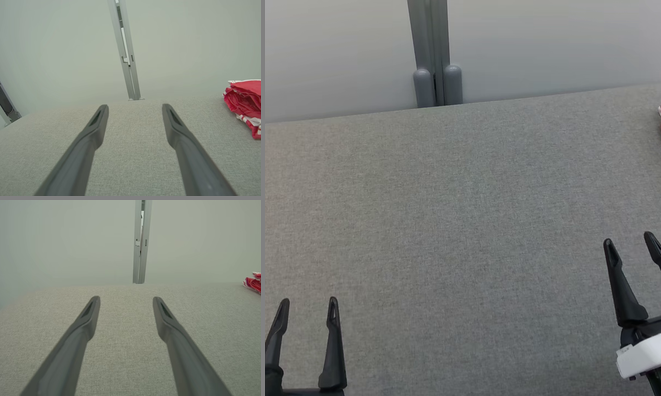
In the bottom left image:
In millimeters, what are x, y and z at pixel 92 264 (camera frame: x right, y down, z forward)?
(-226, -197, 757)

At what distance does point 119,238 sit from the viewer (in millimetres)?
711

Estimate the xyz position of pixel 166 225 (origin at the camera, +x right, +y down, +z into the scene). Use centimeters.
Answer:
(19.4, -39.4, 70.9)

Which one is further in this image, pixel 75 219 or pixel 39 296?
pixel 75 219

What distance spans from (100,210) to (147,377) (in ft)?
2.367

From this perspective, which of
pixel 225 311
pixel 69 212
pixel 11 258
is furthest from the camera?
pixel 11 258

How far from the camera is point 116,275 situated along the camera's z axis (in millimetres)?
814

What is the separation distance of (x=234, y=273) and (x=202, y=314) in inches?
31.72

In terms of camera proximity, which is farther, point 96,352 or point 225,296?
point 225,296

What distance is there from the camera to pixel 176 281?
0.891 meters

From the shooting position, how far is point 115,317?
32.3 centimetres

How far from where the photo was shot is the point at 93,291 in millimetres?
448

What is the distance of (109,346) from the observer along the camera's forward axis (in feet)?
0.837

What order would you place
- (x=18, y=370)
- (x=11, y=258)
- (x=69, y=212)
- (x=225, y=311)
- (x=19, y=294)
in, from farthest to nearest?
(x=19, y=294), (x=11, y=258), (x=69, y=212), (x=225, y=311), (x=18, y=370)

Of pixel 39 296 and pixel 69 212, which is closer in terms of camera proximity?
pixel 39 296

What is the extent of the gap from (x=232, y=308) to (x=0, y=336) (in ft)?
1.935

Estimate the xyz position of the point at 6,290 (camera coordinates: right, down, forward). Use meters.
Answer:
(-0.777, -0.044, 0.756)

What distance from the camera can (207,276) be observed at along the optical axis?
90.5cm

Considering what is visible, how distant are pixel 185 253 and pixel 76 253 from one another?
0.638 m

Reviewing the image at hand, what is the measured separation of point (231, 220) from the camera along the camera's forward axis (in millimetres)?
741

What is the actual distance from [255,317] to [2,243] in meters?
1.091

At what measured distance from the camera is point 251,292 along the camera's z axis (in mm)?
488

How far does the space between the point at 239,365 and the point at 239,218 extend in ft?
2.864
